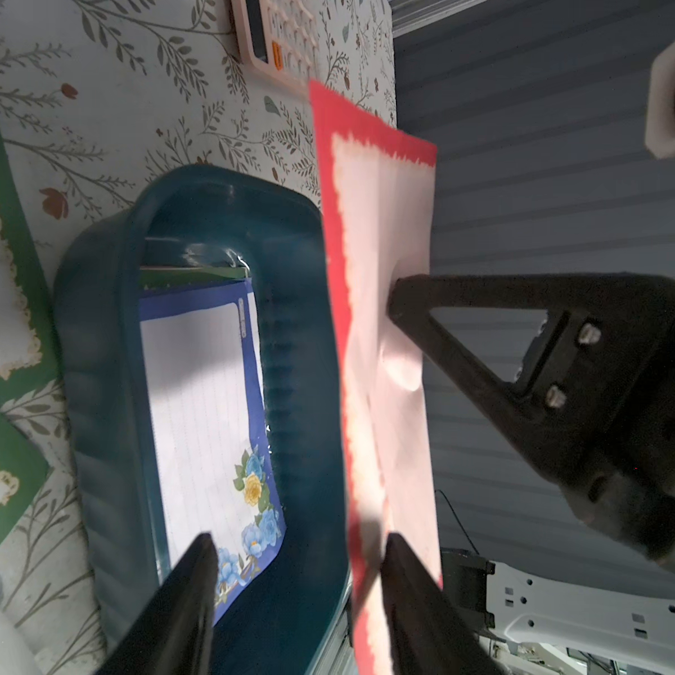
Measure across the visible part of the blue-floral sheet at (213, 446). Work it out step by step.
Physical size ≈ 16.6 cm
Endpoints: (193, 289), (234, 599)
Size in the image = √((234 - 193)² + (599 - 289)²) = 313 px
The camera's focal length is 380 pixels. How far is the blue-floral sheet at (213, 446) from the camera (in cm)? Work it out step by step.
Distance = focal length × physical size / size in the image = 380 × 16.6 / 313 = 20.2 cm
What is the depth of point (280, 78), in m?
0.281
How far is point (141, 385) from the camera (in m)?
0.119
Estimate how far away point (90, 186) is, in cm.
16.9
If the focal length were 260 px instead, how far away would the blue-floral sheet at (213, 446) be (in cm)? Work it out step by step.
Distance = focal length × physical size / size in the image = 260 × 16.6 / 313 = 13.8 cm
